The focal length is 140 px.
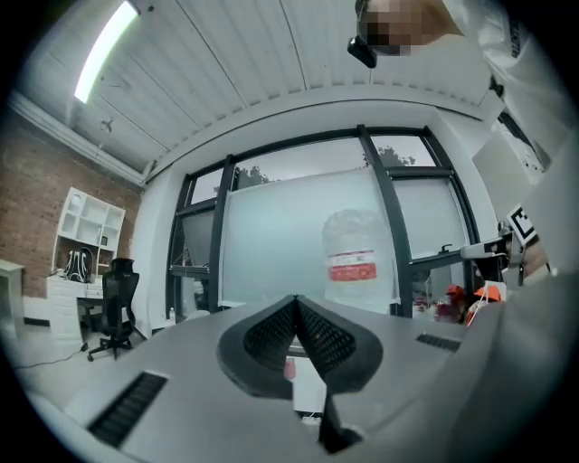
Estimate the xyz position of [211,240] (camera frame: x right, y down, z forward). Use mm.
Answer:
(-858, 138, 1320)

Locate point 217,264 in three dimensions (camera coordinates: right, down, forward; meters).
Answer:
(-0.768, 0.378, 1.278)

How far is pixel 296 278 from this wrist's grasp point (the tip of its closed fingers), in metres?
1.064

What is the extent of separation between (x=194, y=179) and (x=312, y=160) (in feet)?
6.410

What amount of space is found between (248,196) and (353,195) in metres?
1.096

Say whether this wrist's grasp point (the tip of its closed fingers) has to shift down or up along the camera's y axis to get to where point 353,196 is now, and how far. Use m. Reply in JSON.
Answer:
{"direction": "up", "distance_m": 0.341}

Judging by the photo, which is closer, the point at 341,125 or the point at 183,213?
the point at 341,125

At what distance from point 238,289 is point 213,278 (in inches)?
11.04

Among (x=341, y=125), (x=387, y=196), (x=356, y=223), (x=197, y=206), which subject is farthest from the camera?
(x=197, y=206)

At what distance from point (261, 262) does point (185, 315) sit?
144.7 cm

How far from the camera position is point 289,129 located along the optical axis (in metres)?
1.384

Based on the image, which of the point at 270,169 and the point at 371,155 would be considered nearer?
the point at 371,155

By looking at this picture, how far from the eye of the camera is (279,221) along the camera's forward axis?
1.288 meters

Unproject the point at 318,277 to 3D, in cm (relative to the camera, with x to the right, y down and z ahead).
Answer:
(22.1, 40.3, 106.3)

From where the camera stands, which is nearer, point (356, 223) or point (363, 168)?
point (356, 223)

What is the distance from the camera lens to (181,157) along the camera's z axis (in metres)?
1.574

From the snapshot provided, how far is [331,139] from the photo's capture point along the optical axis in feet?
4.664

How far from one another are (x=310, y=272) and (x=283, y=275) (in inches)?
9.33

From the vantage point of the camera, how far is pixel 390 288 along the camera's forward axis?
16.04 inches

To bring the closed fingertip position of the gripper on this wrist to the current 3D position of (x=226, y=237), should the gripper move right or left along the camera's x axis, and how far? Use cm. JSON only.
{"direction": "left", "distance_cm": 72.2}

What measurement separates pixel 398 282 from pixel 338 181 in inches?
40.51

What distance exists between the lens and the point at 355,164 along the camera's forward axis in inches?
50.03

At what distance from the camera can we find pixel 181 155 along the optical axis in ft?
5.070

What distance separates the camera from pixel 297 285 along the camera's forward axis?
42.87 inches

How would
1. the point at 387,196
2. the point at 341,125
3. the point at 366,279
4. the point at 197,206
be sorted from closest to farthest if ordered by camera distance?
the point at 366,279, the point at 387,196, the point at 341,125, the point at 197,206

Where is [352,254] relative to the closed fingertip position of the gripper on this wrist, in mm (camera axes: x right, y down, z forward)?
(204, 40, 340)

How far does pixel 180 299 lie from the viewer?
1.436 m
